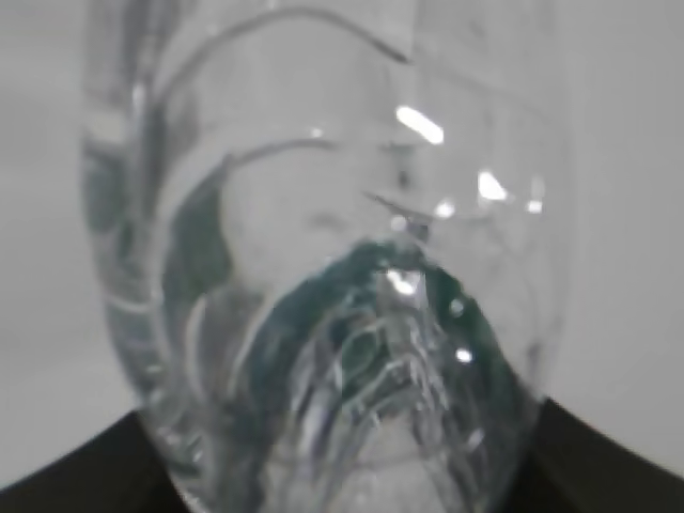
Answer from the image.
Q: Work out whether the point at (x=618, y=79) or the point at (x=21, y=154) is the more distant one.
A: the point at (x=618, y=79)
Q: how far away is the point at (x=608, y=15) from the camera in this shot
A rough figure will do.
A: around 0.37 m
Q: distance from camera to the point at (x=612, y=346)? A rough figure will do.
A: around 0.37 m
Q: Where along the depth axis is the point at (x=605, y=99), counting from the camera? A rough figure will do.
A: around 0.37 m
Q: What is the depth value of the point at (x=57, y=445)? A rough figure will do.
A: around 0.31 m
